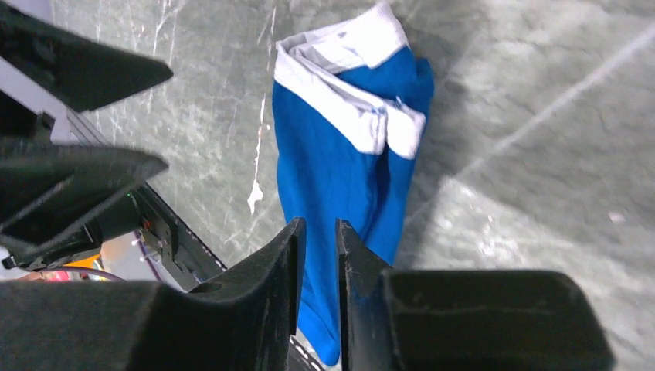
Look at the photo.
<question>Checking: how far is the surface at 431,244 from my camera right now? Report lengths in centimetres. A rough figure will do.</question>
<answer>19 centimetres</answer>
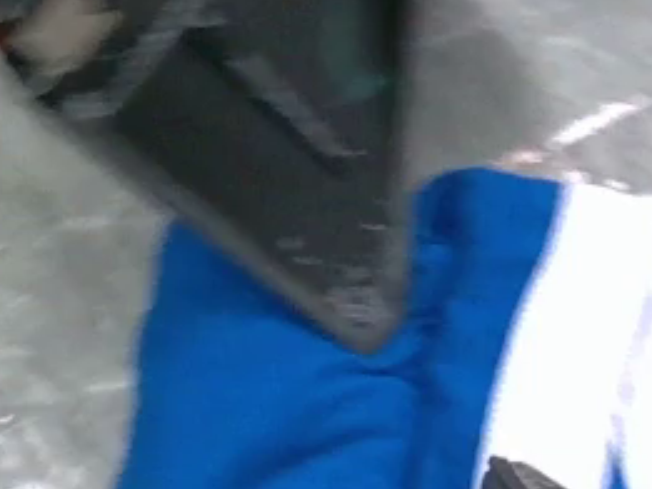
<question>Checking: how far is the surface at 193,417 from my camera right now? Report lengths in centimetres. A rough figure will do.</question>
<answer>18 centimetres</answer>
